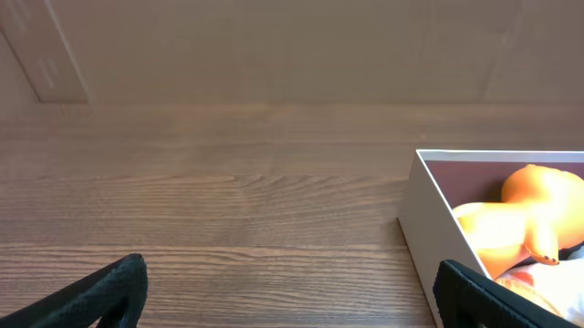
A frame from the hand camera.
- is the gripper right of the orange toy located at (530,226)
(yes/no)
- no
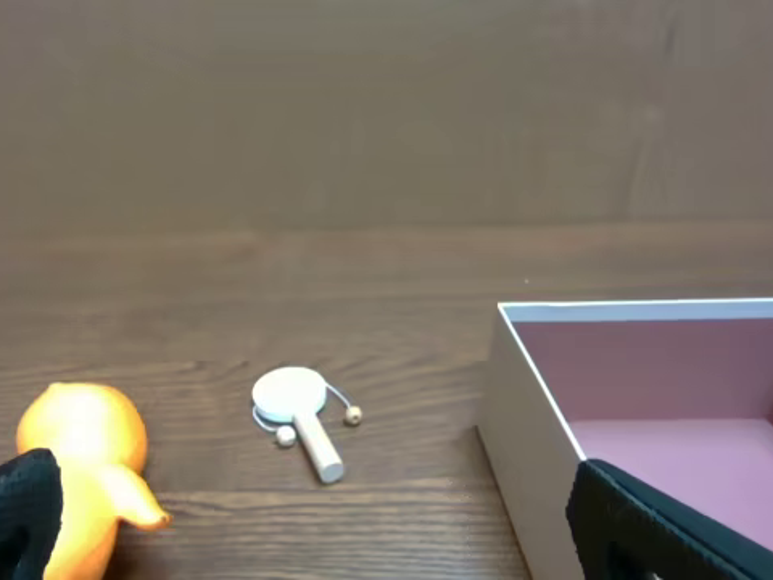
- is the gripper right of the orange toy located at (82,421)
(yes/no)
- yes
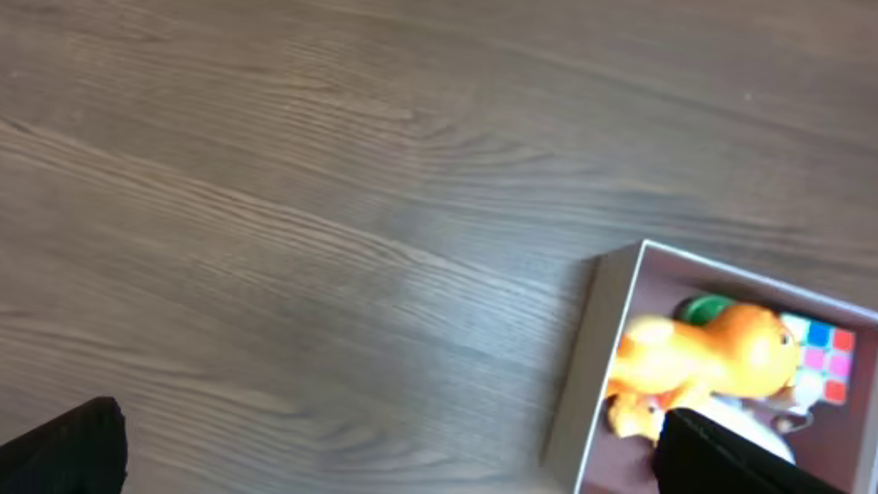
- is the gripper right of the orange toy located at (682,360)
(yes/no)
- no
